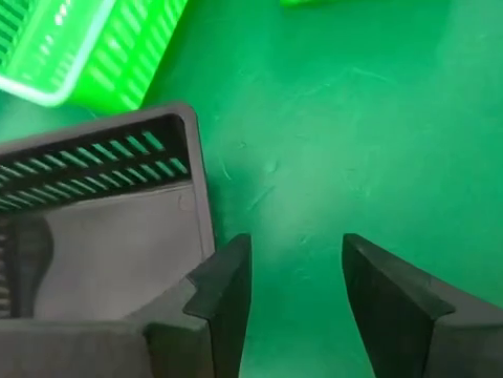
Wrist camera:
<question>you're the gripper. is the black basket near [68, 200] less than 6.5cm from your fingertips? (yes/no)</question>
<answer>No.</answer>
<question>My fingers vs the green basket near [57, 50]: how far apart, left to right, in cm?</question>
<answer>Looks like 12.8cm left.</answer>
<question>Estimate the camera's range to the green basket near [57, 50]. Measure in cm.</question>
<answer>Looks like 18.9cm.</answer>
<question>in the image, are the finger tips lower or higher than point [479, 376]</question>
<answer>The finger tips are higher in the image.</answer>
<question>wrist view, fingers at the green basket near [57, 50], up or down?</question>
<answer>Should be up.</answer>
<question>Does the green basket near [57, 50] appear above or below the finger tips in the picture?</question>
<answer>The green basket near [57, 50] appears above the finger tips in the picture.</answer>
